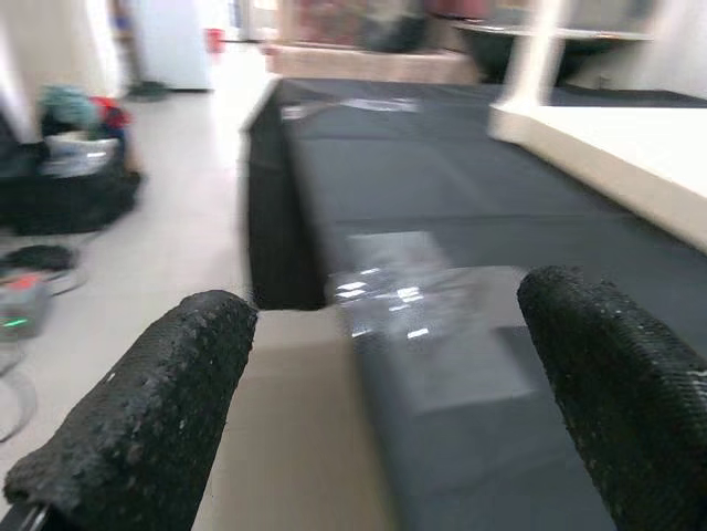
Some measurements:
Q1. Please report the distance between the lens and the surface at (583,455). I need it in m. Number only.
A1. 0.080

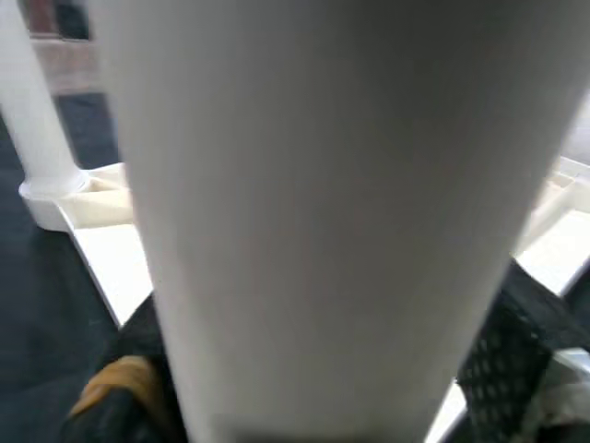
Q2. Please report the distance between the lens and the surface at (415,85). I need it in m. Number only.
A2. 0.061

